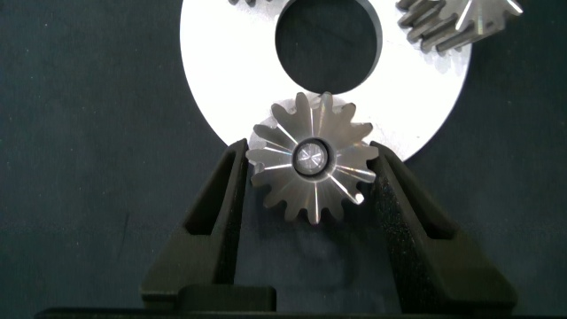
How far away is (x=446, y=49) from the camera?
0.134 metres

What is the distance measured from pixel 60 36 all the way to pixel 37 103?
0.035 metres

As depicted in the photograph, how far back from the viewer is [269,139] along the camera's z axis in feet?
0.355

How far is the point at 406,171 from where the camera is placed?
0.101 m

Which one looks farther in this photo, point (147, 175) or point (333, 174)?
point (147, 175)

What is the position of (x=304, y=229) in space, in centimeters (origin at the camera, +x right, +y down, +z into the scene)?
(1.1, 3.8, 15.6)

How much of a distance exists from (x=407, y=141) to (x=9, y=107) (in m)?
0.199

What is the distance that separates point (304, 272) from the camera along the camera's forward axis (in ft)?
0.521

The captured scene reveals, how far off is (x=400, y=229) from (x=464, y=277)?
22 mm

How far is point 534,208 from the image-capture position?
0.529 ft

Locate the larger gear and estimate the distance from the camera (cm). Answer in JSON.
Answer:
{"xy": [310, 159], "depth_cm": 11.0}

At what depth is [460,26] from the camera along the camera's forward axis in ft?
0.368

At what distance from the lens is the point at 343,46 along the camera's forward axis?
0.474 ft

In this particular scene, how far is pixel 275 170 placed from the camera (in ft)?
0.357

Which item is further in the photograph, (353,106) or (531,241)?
(531,241)

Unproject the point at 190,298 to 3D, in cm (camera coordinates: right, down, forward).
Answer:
(-2.0, 3.0, 6.2)

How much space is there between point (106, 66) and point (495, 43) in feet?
0.655
